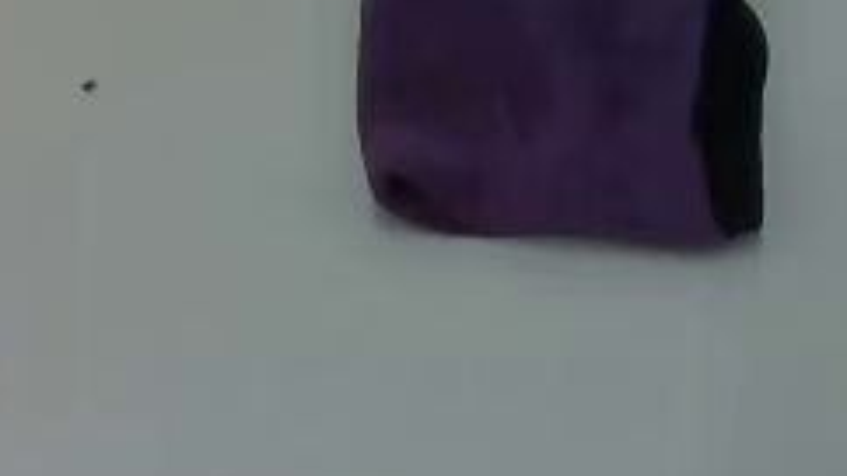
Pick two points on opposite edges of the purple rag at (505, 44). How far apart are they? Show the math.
True span ≈ 11.2 cm
Edge pixels: (361, 35), (763, 62)
Span in the image = √((763 − 361)² + (62 − 35)²) = 403 px
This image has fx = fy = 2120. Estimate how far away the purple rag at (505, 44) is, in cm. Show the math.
Depth = focal length × true span ÷ span in the image = 2120 × 11.2 ÷ 403 = 58.9 cm
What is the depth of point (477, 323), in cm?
56.3
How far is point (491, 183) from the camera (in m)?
0.580
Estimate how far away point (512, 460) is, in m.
0.543
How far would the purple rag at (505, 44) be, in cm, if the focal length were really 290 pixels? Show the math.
Depth = focal length × true span ÷ span in the image = 290 × 11.2 ÷ 403 = 8.1 cm
